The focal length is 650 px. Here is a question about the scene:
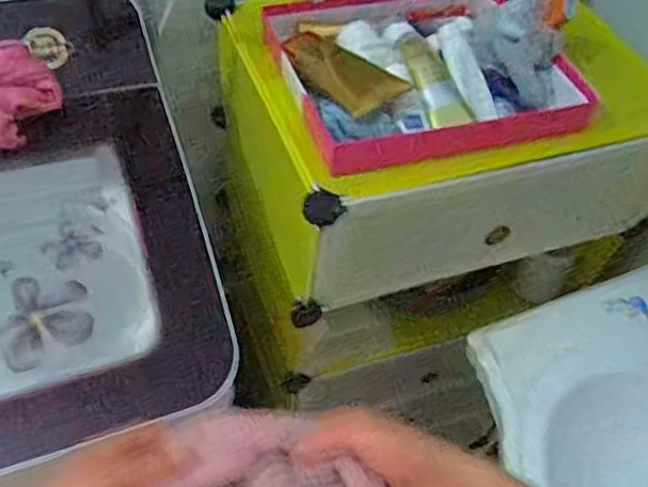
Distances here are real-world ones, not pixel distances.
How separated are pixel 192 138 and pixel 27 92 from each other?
0.251 m

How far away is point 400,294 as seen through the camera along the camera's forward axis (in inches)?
38.04

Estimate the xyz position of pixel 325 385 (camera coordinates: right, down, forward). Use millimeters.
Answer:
(1, 211, 950)

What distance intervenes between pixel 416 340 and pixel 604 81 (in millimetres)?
429

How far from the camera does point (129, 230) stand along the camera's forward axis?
623mm

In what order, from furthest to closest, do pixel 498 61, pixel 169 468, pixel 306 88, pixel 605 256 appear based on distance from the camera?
pixel 605 256 > pixel 498 61 > pixel 306 88 > pixel 169 468

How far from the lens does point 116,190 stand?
65.4 cm

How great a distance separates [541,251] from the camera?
0.916m

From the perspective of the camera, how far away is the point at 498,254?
94.4 centimetres

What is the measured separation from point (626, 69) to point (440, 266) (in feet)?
1.166

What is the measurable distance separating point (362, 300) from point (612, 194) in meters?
0.375

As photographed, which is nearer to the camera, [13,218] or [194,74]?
[13,218]

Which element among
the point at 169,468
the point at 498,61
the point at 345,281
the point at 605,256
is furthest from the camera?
the point at 345,281

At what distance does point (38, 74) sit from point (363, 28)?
0.370m

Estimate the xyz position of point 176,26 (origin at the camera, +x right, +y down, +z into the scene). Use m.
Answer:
(-0.184, -0.269, 0.815)

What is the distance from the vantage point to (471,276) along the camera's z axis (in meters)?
0.962

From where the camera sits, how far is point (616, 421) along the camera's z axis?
0.817 m

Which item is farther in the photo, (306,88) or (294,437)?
(306,88)

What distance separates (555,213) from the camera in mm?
877

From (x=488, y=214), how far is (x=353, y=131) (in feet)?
1.158

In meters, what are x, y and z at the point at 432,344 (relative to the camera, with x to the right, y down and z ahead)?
(0.162, 0.152, 0.966)

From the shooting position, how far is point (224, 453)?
1.326 feet

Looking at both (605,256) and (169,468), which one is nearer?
(169,468)
